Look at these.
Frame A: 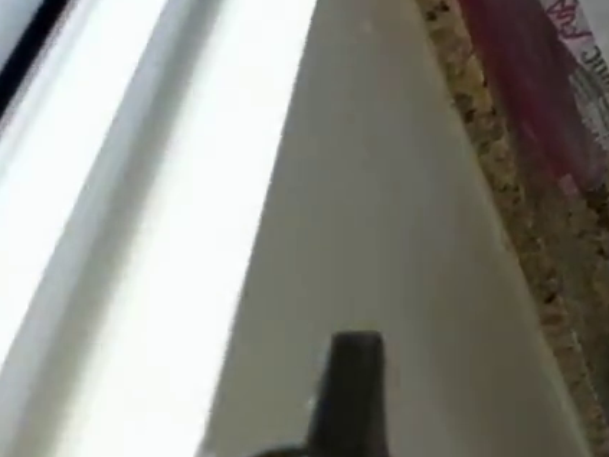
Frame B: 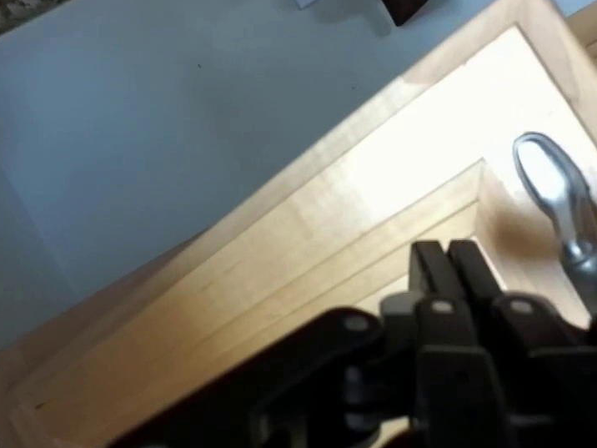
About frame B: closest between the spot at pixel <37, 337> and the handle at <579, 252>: the handle at <579, 252>
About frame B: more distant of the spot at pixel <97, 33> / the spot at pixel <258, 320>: the spot at pixel <97, 33>
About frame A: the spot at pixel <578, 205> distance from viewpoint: 28.7 in
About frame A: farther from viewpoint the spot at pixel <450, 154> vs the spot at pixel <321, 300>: the spot at pixel <450, 154>
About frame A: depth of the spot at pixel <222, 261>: 12.2 in
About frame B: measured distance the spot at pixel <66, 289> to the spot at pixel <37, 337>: 13.1 in
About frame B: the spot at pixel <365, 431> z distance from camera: 4.9 in
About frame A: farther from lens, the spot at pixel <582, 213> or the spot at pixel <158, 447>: the spot at pixel <582, 213>
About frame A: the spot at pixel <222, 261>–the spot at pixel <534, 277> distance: 14.7 in
